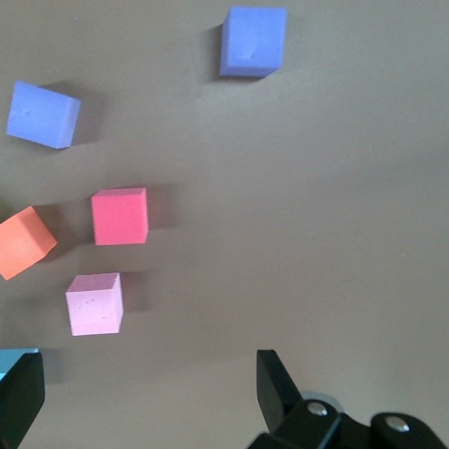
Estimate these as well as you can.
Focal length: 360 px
Getting the pink block seen at (119, 208) to the blue block seen at (44, 116) means moving it which way on screen, right or left?
Answer: left
Is the light blue foam cube seen at (5, 359) sitting left or right of the pink block seen at (119, 208) in the photo?
Answer: left
Hey, if I want the gripper to line up with the pink block seen at (119, 208), should it head down or up in the picture?
Answer: up
with the blue block seen at (44, 116) as reference, is the light blue foam cube seen at (5, 359) up or down in the image
Answer: down
